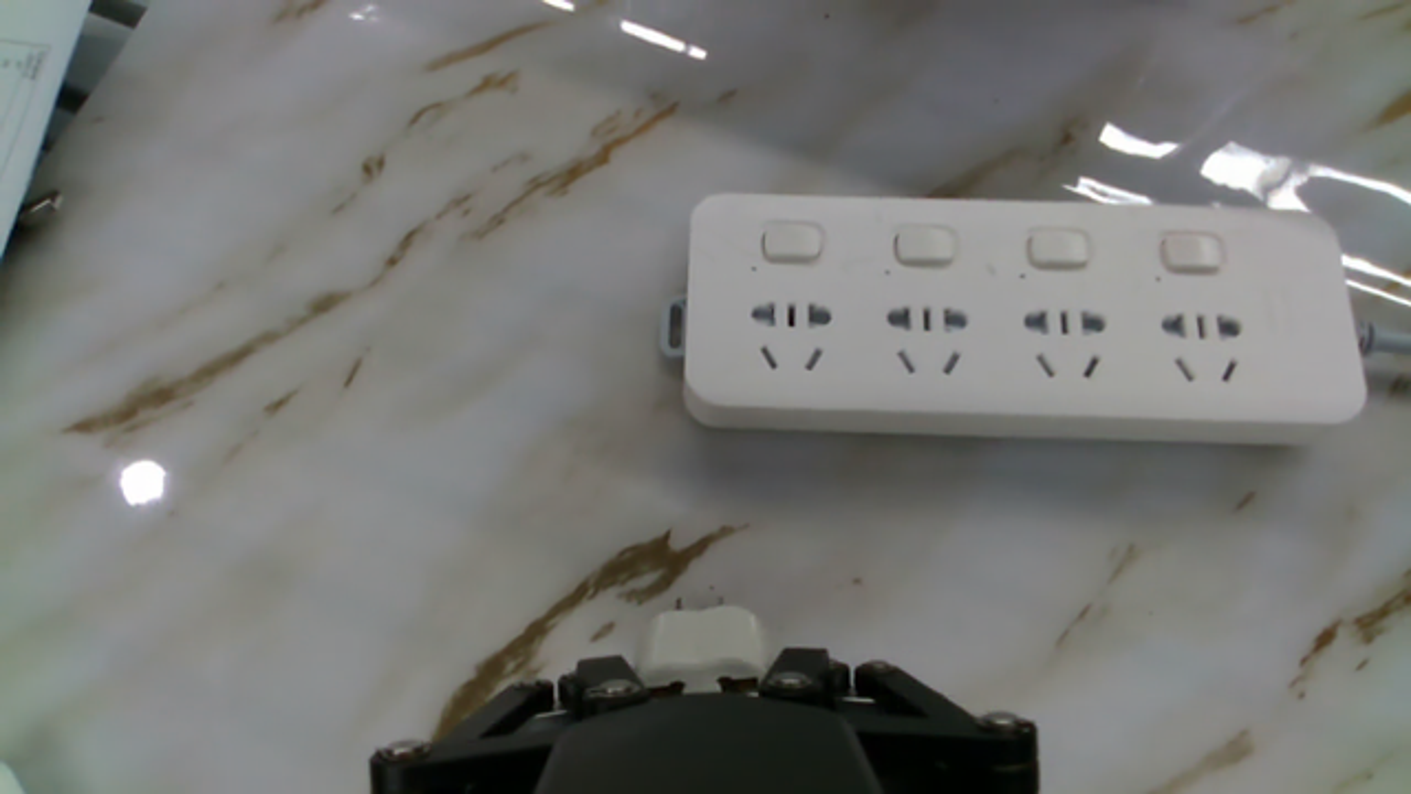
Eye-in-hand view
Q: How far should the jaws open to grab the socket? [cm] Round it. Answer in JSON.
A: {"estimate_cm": 8}
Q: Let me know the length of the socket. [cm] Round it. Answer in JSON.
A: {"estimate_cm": 21}
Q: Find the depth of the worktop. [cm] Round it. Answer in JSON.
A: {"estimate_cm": 32}
